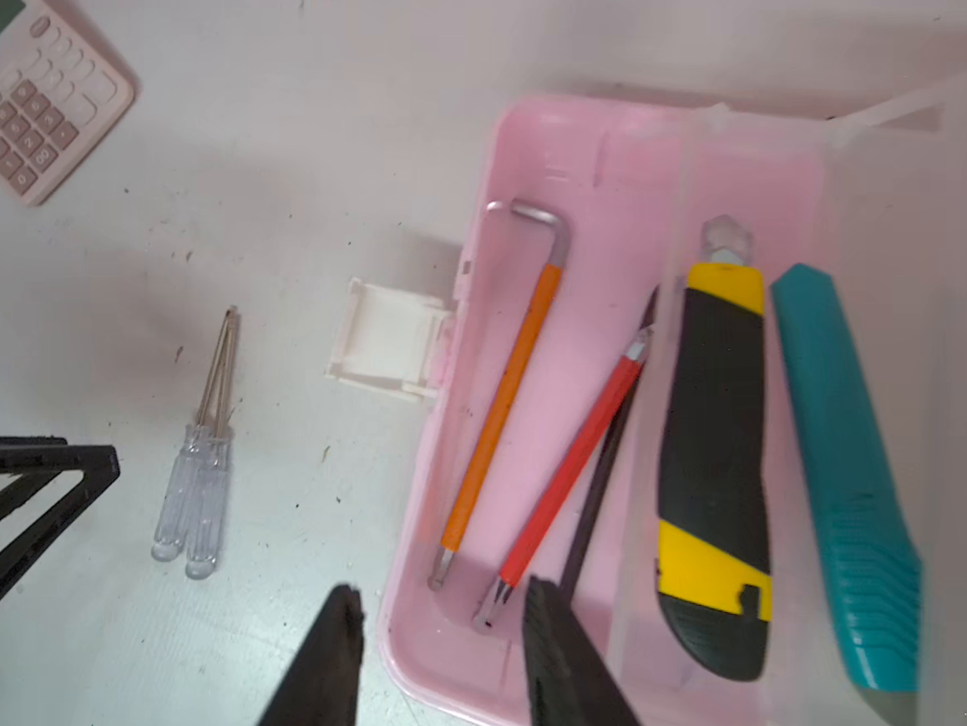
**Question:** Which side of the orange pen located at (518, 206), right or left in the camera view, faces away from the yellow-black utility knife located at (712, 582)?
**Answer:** left

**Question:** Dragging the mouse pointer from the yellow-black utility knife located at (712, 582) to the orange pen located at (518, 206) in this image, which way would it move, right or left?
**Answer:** left

